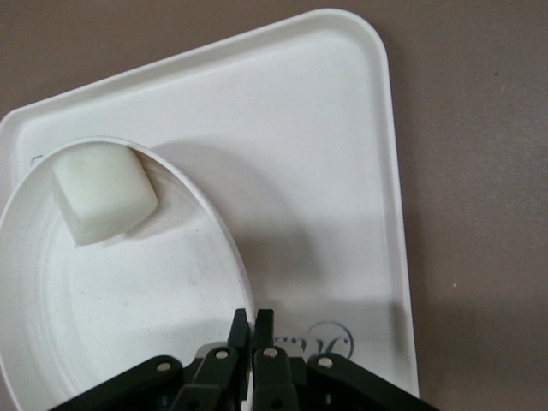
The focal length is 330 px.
From the camera's viewpoint, the farther of the bun near x=103, y=193 and point x=235, y=133 is point x=235, y=133.
Between point x=58, y=238 and point x=365, y=303, the greater distance from the camera belongs to point x=58, y=238.
From where the picture was taken, point x=15, y=59 is about 28.0 cm away.
The distance between the lens and point x=250, y=263 is 19.2 cm.
Comparing point x=512, y=341 with point x=89, y=262, the object at greater depth is point x=89, y=262.
distance from the bun near x=103, y=193 to point x=15, y=59 is roughly 21.0 cm
Point x=250, y=263 and point x=58, y=238 are 12.5 cm apart.
